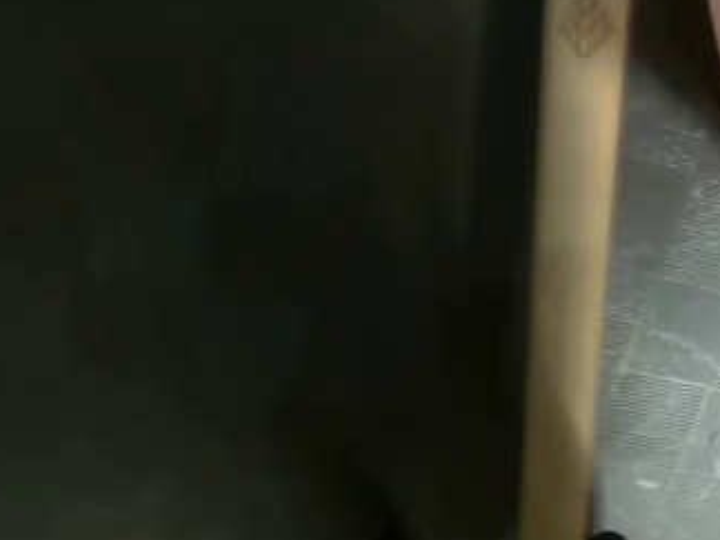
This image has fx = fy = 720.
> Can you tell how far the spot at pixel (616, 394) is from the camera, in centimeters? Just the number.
8.4
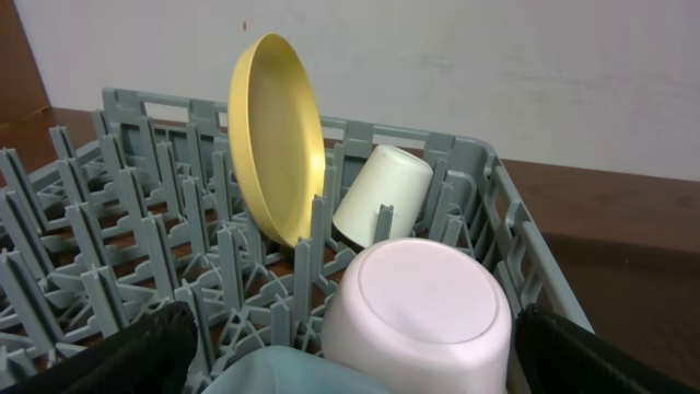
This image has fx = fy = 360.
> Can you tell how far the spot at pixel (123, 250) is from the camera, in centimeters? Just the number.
31.7
